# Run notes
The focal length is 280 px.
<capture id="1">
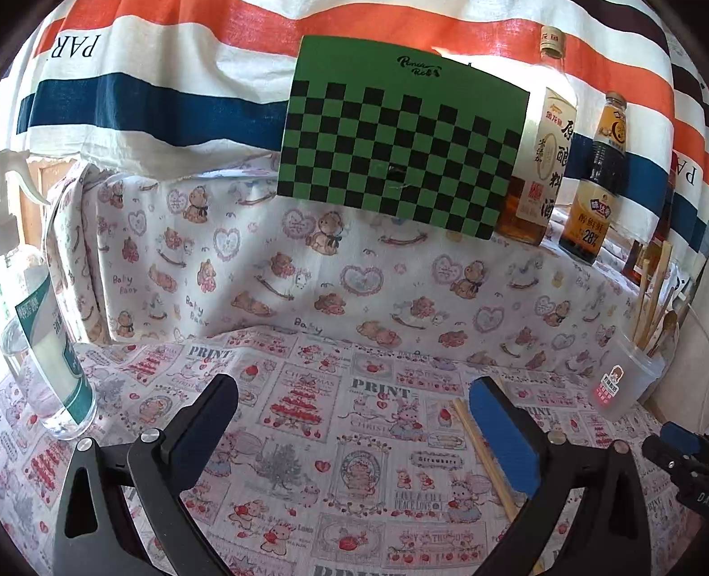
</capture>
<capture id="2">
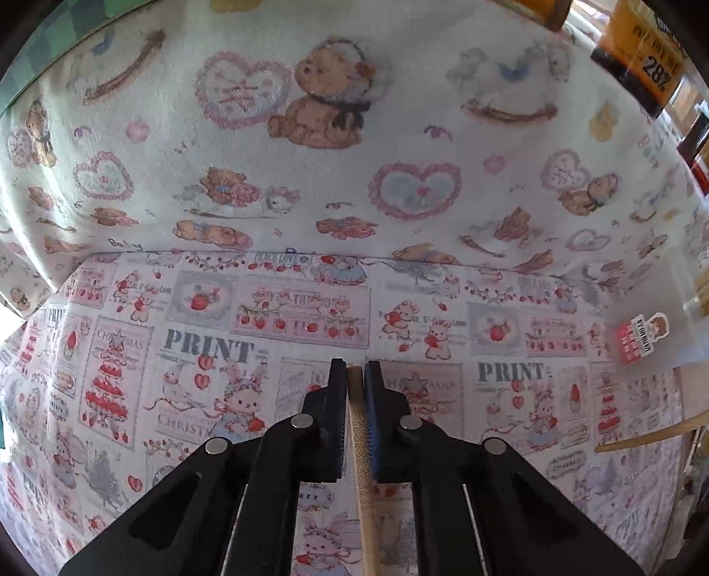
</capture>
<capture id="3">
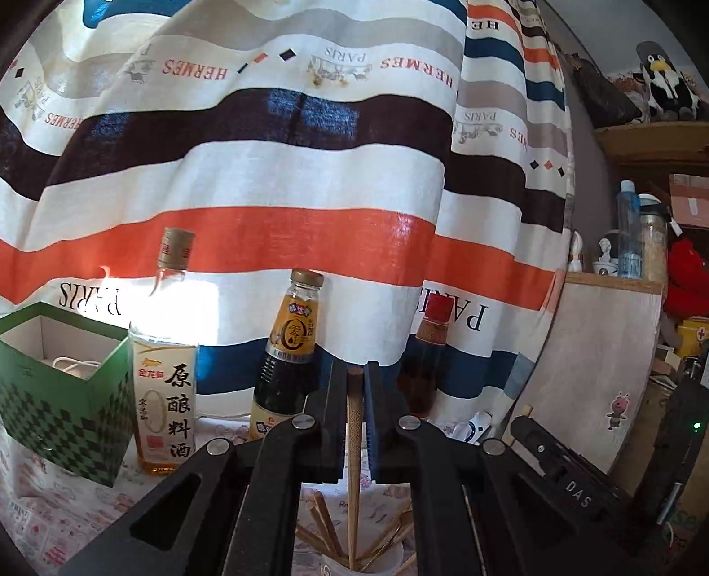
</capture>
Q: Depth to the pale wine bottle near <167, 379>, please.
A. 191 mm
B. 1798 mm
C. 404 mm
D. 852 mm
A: A
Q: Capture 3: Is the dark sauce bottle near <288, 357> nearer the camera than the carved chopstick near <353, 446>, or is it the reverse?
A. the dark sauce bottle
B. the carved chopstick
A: B
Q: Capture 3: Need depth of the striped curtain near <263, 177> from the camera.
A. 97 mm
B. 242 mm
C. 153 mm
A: B
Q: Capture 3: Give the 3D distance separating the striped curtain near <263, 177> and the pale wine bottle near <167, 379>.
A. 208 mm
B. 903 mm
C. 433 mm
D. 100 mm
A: A
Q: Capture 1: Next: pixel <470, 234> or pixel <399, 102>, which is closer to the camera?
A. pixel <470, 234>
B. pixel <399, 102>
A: B
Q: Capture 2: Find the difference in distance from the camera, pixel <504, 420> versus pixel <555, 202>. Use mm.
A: 21 mm
